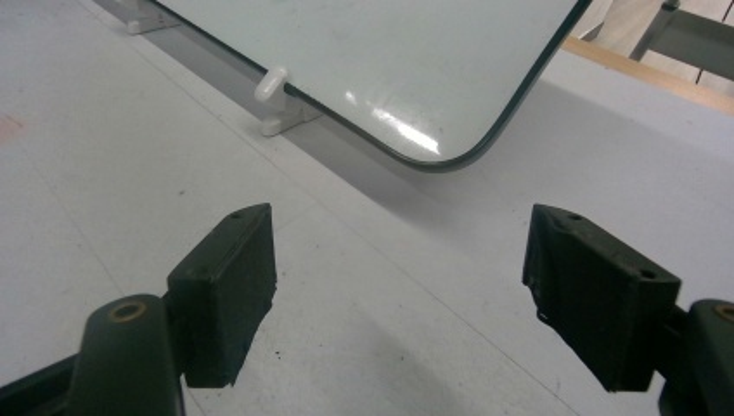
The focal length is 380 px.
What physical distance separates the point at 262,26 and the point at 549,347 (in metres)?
0.226

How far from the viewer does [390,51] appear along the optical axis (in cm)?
18.9

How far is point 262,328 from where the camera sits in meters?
0.148

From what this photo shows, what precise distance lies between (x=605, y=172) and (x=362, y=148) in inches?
6.02

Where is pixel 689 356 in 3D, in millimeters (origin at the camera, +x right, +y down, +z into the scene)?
(53, 24, 61)

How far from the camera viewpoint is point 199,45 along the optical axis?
289mm

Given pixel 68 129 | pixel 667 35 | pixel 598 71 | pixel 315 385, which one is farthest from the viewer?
pixel 667 35

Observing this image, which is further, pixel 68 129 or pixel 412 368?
pixel 68 129

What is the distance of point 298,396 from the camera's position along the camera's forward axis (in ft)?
0.436

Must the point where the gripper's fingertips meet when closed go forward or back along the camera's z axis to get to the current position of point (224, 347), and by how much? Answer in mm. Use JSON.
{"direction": "back", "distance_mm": 43}

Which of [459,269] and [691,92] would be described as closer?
[459,269]

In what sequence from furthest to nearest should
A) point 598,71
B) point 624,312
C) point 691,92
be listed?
point 691,92
point 598,71
point 624,312

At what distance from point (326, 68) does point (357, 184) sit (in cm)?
6.4

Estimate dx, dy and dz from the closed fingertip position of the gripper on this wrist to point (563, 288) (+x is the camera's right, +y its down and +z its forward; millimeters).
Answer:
(35, 11, -30)

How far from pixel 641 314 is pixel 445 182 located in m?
0.151

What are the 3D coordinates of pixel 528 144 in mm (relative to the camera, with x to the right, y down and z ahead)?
(106, -41, 246)

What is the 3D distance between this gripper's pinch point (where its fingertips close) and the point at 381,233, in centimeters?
7.3

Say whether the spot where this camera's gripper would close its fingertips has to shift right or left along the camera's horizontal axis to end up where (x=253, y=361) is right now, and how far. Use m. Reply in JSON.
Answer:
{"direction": "left", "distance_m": 0.051}

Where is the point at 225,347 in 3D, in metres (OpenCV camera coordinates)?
(-0.026, 0.026, 0.070)

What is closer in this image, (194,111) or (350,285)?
(350,285)

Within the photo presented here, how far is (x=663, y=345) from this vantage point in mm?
67

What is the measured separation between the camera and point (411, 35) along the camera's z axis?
0.186m

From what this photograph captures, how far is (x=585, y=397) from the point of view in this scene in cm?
14.2

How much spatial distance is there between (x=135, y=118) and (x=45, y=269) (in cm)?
10.5

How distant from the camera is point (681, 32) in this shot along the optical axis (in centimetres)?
131.7

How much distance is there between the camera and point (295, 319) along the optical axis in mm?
151

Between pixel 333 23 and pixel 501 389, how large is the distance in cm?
19.3
